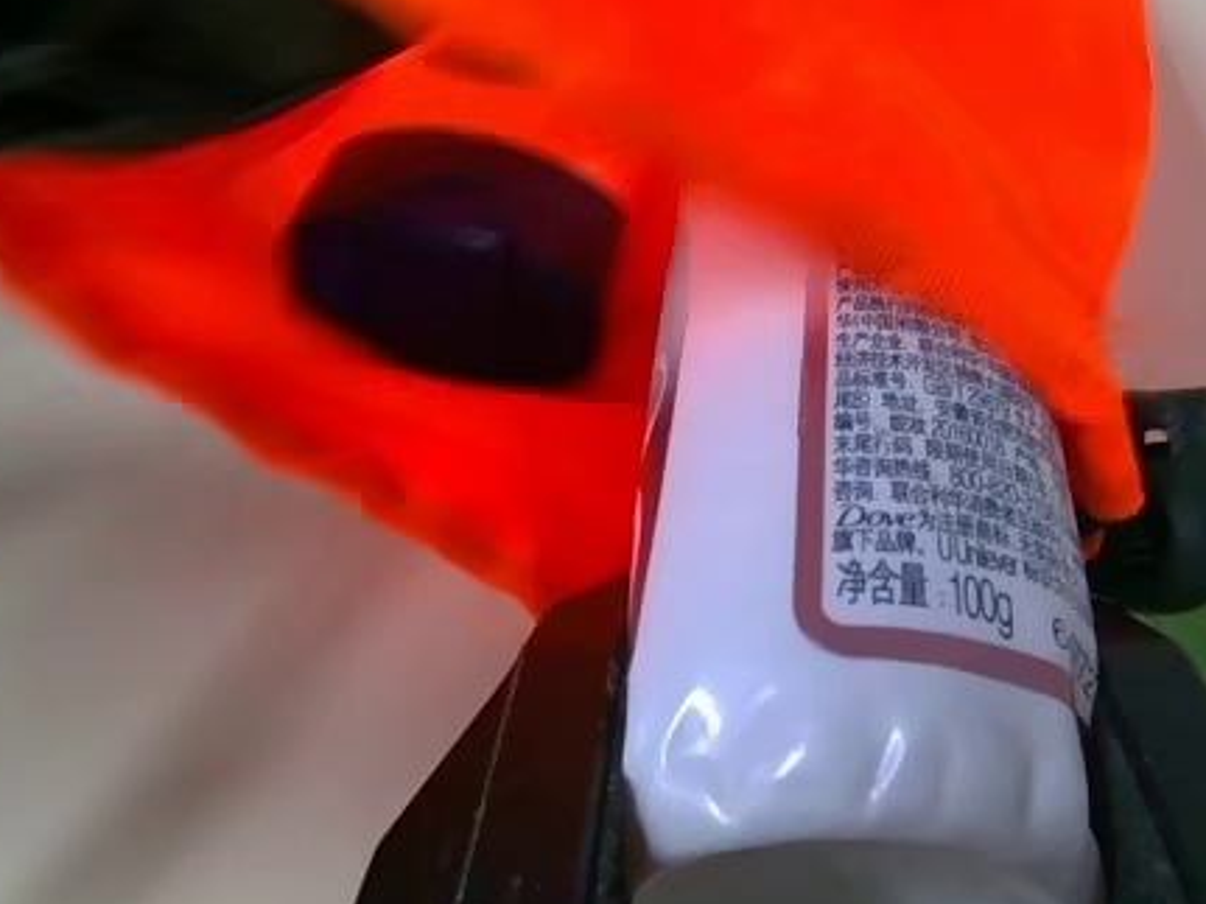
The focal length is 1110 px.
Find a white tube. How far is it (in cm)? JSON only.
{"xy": [860, 684], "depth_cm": 6.2}
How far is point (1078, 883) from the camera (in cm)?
6.4
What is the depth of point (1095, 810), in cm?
6.8
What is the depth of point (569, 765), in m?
0.065
